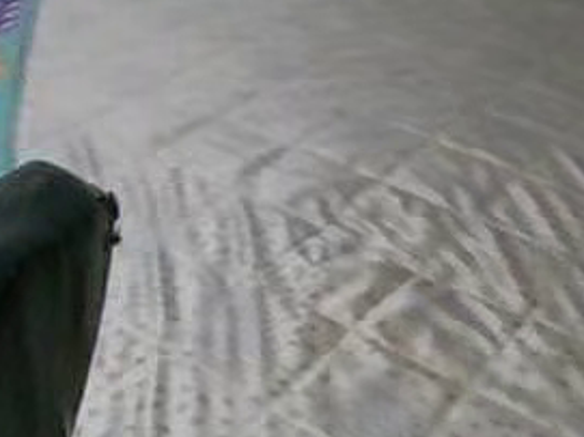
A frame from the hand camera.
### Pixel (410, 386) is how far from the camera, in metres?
0.583 metres

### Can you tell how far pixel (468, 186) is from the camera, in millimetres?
780 millimetres

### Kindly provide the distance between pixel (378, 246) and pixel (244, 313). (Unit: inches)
5.2 inches

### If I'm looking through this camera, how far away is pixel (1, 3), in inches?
40.6 inches

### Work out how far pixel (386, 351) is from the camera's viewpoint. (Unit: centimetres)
60.8 centimetres

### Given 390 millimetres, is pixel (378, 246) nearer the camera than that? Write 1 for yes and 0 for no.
0

